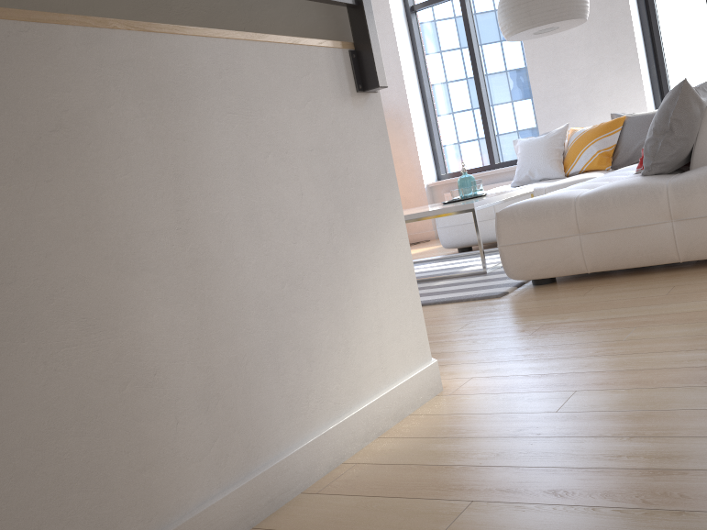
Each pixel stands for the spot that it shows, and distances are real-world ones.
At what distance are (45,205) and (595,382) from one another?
1.54m

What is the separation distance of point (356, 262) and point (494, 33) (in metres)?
6.92

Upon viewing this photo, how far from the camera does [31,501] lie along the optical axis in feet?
4.14

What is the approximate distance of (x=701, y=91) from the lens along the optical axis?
4139mm

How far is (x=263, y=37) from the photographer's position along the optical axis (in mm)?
1942

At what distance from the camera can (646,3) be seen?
25.3 feet

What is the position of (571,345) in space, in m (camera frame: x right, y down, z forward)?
(0.72, 0.27, 2.74)

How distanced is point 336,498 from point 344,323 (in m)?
0.49

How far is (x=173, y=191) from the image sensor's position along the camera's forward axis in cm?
162

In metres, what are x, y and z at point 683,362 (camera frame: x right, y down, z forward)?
(0.90, 0.27, 2.29)

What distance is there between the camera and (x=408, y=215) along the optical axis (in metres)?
5.13

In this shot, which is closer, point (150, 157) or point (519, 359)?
point (150, 157)

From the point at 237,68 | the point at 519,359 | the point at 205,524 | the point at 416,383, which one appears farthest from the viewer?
the point at 519,359

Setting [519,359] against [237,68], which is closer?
[237,68]

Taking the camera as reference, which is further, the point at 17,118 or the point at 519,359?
the point at 519,359

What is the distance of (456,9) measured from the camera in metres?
8.66

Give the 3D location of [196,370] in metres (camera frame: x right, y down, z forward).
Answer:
(-0.31, 0.21, 1.61)

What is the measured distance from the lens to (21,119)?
1333mm

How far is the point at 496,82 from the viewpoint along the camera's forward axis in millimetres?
8581

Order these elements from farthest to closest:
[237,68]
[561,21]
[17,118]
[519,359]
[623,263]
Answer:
1. [561,21]
2. [623,263]
3. [519,359]
4. [237,68]
5. [17,118]

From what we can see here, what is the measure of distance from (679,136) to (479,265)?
5.74 ft

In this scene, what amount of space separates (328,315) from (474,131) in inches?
278

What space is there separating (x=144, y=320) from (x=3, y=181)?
37 centimetres
